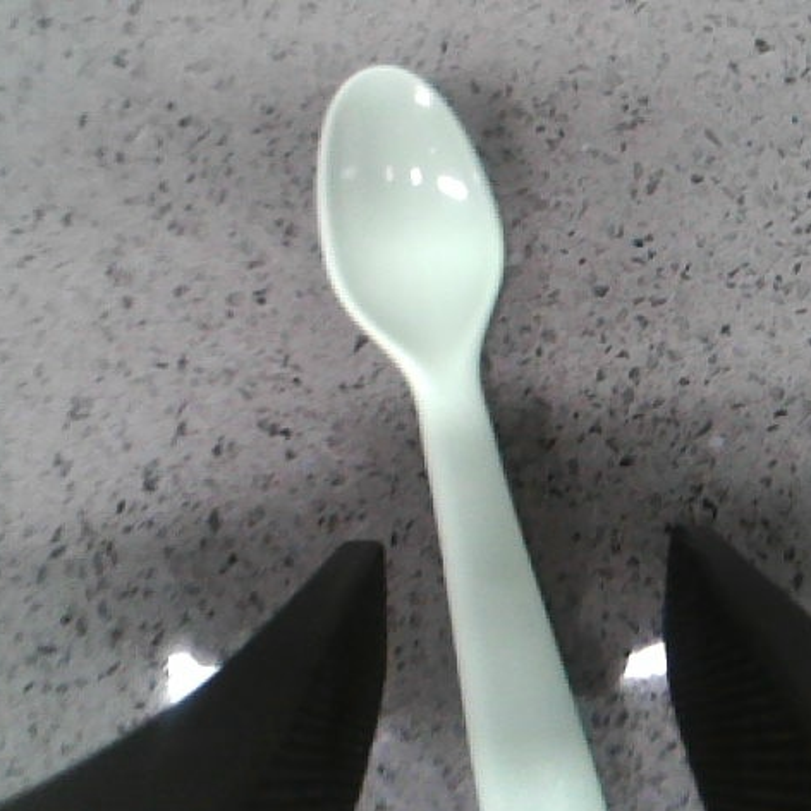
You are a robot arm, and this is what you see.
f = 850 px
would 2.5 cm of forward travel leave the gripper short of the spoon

Yes

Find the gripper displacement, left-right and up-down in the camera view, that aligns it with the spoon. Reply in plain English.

Just 2.0 cm left and 4.4 cm up.

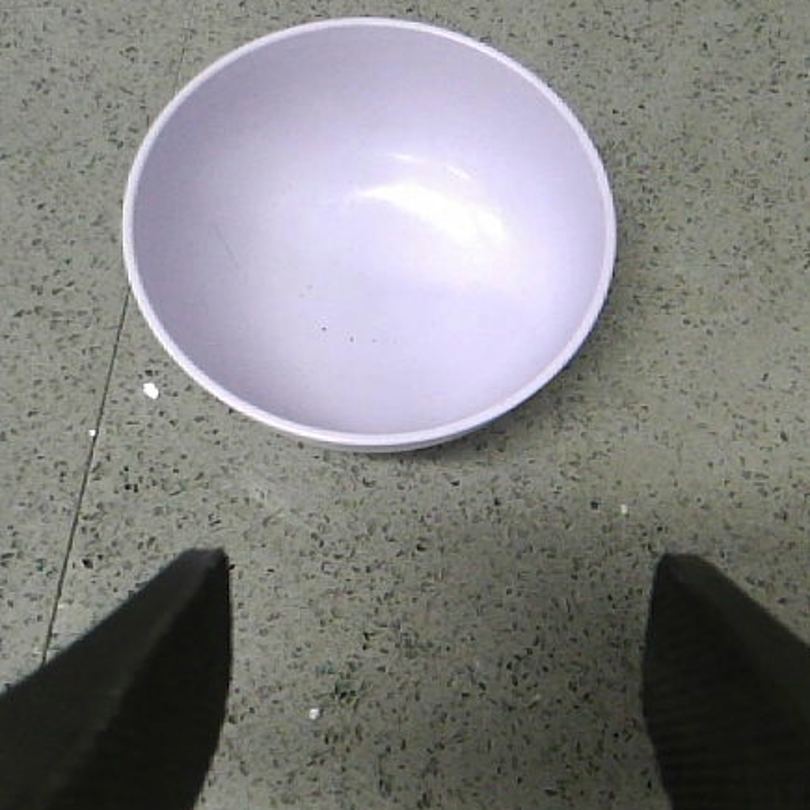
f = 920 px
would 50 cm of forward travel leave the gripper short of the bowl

No

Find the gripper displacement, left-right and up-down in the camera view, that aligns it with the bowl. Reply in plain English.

Just 2.3 cm left and 1.5 cm up.

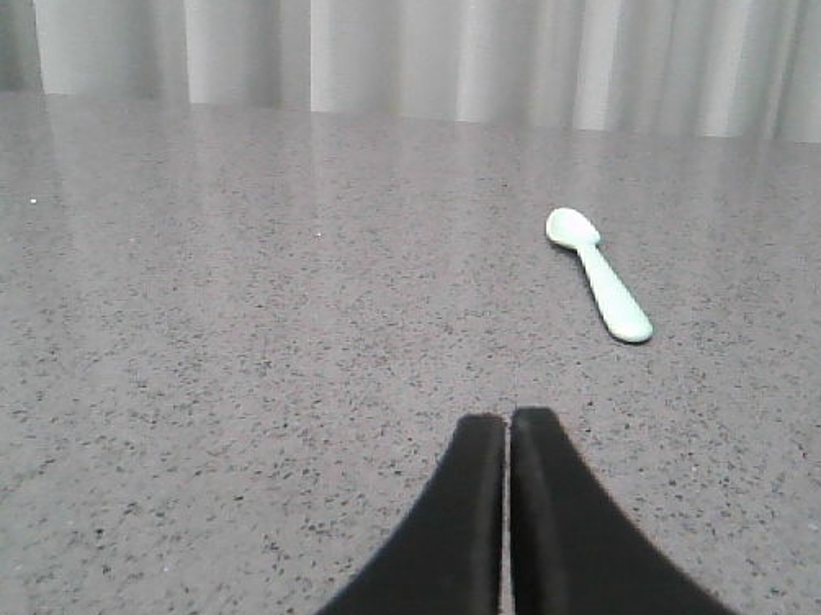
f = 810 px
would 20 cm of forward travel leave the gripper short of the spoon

Yes

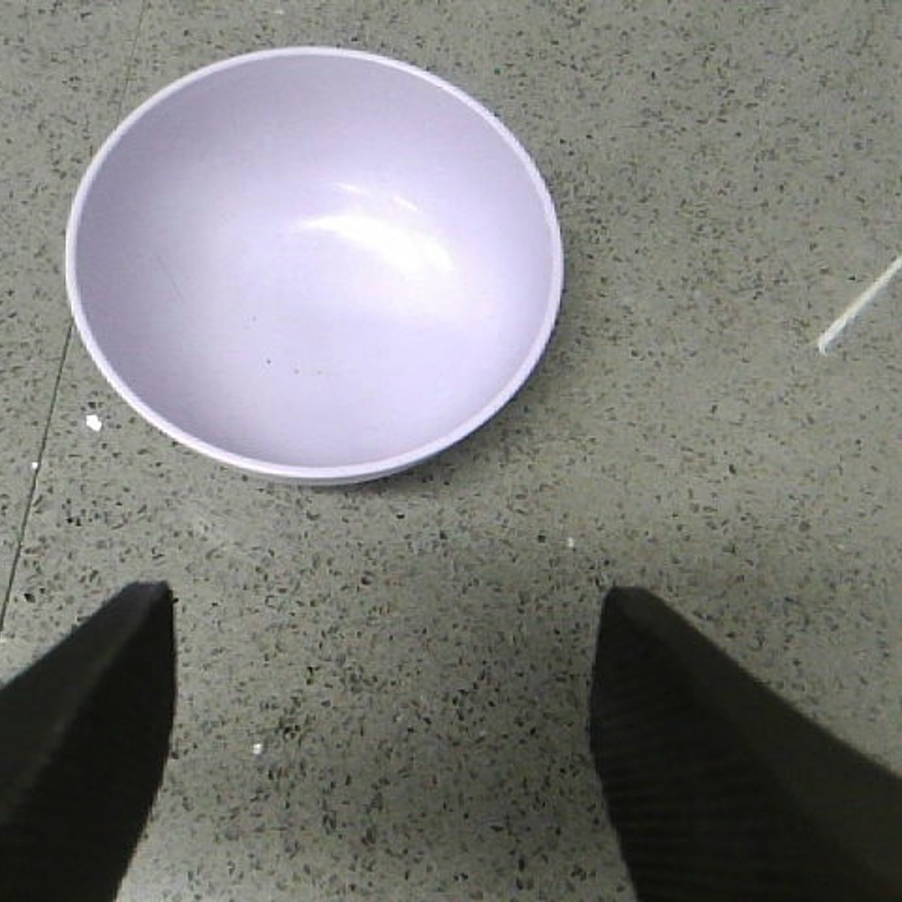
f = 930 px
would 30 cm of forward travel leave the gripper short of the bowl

No

